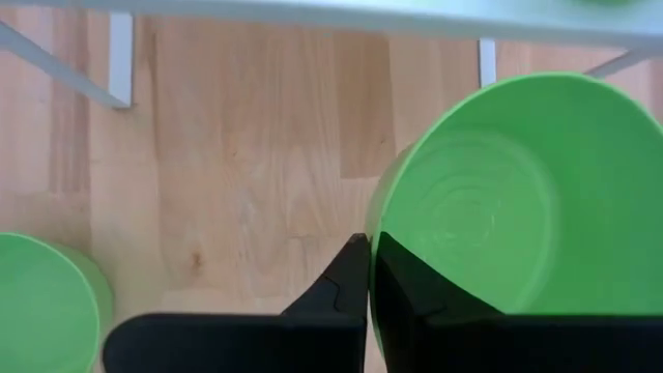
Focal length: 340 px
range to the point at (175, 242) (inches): 9.5
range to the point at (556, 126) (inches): 4.7
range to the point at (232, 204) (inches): 9.9
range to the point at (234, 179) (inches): 9.9
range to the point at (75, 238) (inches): 9.1
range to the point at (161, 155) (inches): 9.5
